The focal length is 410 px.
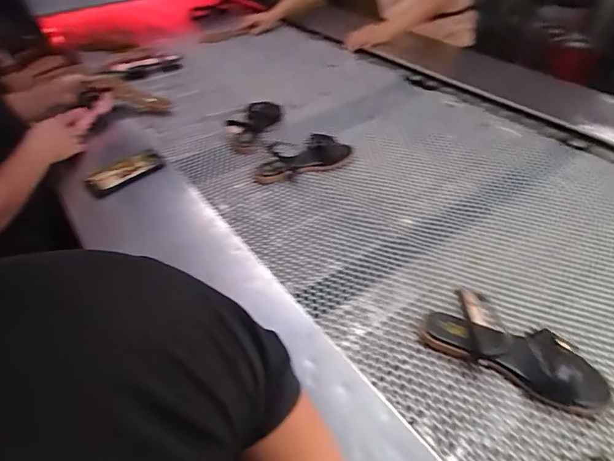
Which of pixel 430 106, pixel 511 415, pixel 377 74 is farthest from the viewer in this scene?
pixel 377 74

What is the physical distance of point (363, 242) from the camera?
2.598 feet

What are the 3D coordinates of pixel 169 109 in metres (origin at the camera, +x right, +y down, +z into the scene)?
(-0.404, -0.357, 1.218)

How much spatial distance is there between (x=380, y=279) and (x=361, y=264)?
0.048 meters

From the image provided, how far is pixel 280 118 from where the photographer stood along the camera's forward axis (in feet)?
3.925

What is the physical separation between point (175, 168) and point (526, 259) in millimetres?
786

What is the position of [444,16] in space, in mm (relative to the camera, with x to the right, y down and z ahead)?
(538, -837, 1621)

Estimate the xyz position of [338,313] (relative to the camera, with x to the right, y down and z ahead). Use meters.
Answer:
(0.050, 0.133, 0.665)

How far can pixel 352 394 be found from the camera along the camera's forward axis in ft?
1.722

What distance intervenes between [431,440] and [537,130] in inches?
34.05

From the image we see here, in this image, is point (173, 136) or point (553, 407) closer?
point (553, 407)

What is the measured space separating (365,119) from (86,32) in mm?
1323

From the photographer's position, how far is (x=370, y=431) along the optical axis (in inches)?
19.36

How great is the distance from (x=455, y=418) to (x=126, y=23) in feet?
6.102

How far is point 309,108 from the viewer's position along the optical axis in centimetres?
131.1

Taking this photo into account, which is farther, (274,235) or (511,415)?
(274,235)

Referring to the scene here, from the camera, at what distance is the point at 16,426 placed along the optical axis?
21.5 cm

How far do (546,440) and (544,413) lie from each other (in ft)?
0.115

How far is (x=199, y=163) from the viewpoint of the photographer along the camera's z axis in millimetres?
1022

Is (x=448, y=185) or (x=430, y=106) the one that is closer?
(x=448, y=185)

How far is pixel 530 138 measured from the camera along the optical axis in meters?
1.044

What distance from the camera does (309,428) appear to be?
1.256 feet

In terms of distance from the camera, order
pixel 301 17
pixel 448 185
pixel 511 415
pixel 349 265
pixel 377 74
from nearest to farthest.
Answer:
pixel 511 415 → pixel 349 265 → pixel 448 185 → pixel 377 74 → pixel 301 17
